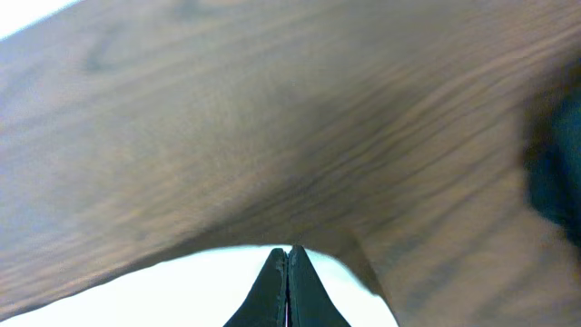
Input: i need the depth for the point at column 388, row 229
Output: Around 15.9 centimeters.
Input: i need the depth for the point at column 553, row 222
Output: Around 14.2 centimeters.
Input: i need the depth for the point at column 399, row 71
Output: Around 18.1 centimeters.
Input: i need the depth for the point at column 300, row 277
Output: Around 7.2 centimeters.
Input: i need the depth for the point at column 218, row 26
Output: Around 22.5 centimeters.
